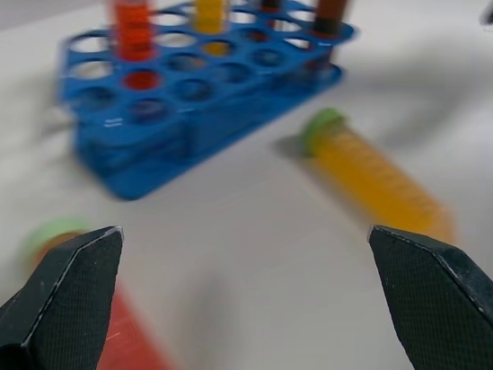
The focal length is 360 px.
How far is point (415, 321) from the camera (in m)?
0.079
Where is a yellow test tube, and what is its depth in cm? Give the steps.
Location: (386, 193)
Endpoints: (360, 206), (396, 166)
Span in pixels = sqrt((396 - 360)**2 + (206 - 166)**2) = 54 px
Real span ~ 3.1 cm
Distance = focal length * real span / span in pixels = 360 * 3.1 / 54 = 20.7 cm
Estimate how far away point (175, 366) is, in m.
0.154
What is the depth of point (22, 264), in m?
0.184
